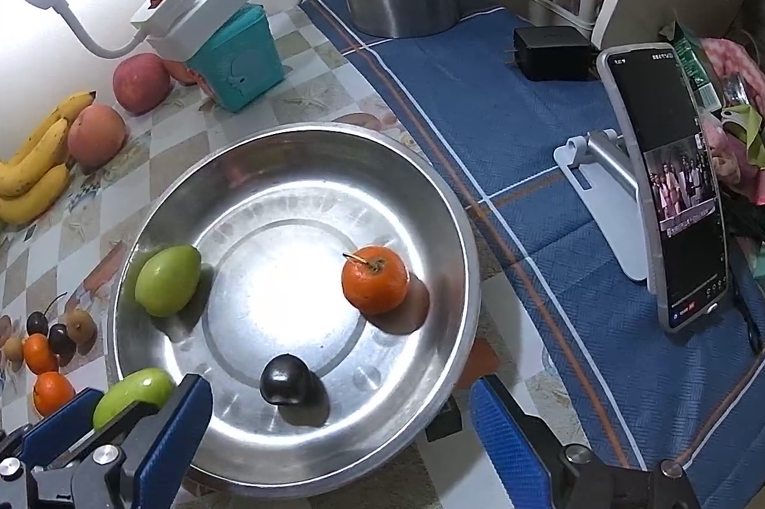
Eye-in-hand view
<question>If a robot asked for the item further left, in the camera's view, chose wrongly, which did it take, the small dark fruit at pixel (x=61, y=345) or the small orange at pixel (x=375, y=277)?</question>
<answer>the small orange</answer>
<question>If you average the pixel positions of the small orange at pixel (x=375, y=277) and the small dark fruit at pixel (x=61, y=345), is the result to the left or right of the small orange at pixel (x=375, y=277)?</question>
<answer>left</answer>
